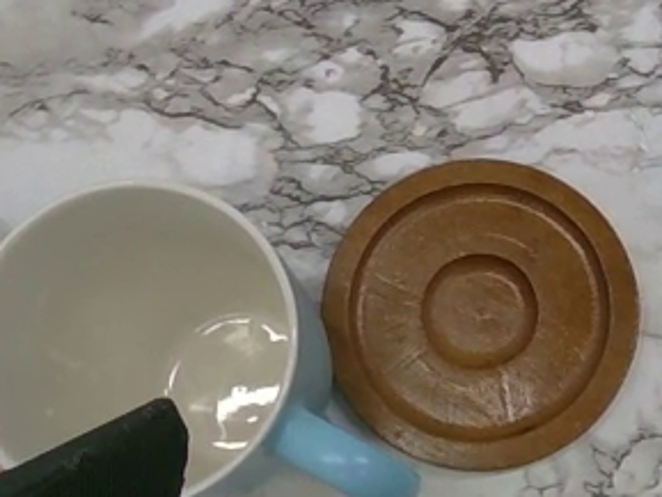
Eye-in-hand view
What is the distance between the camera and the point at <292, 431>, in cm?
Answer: 22.1
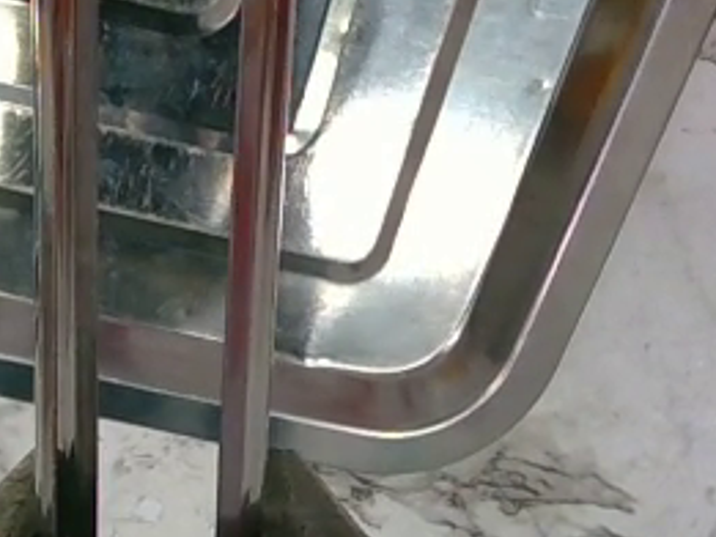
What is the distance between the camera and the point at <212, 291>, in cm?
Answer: 23.6
